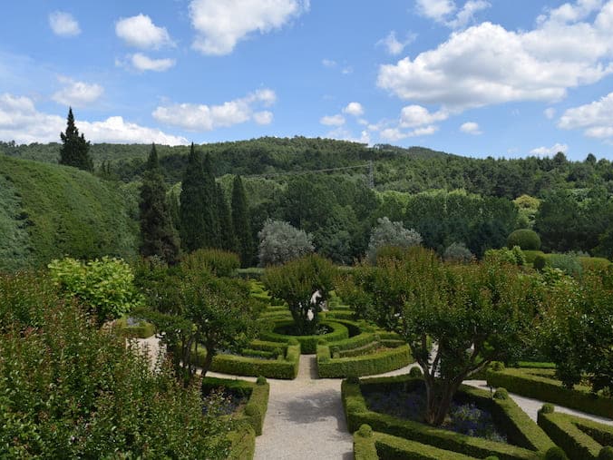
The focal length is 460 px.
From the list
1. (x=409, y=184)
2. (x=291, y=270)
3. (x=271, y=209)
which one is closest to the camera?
(x=291, y=270)

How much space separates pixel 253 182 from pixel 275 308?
152 ft

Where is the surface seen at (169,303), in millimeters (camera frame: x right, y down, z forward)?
(-3842, 2054, 12830)

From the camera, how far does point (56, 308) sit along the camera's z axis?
9.30 meters

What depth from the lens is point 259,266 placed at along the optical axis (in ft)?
160

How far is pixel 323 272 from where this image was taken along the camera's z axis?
806 inches

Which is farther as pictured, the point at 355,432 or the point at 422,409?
the point at 422,409

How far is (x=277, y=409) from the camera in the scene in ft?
44.7

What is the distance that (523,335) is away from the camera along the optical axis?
33.0 ft

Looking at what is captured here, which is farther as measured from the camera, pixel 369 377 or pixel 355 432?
pixel 369 377

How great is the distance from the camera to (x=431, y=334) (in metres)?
11.0

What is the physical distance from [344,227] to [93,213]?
3058cm

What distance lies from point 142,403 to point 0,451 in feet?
5.05

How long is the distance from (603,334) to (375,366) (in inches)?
398

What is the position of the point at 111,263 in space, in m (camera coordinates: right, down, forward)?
(-6.96, 1.20, 16.31)

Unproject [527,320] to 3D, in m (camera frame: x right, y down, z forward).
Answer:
(4.88, 2.00, 10.25)

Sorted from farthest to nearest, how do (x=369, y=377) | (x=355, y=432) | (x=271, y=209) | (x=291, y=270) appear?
(x=271, y=209) > (x=291, y=270) > (x=369, y=377) > (x=355, y=432)

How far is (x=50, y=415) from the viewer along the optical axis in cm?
552

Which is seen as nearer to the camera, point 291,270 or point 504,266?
point 504,266

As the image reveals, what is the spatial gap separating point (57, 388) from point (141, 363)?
1210 mm

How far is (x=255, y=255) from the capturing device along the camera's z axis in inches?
2010

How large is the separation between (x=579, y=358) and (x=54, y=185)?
24.3 meters

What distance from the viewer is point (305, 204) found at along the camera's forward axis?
53.5m
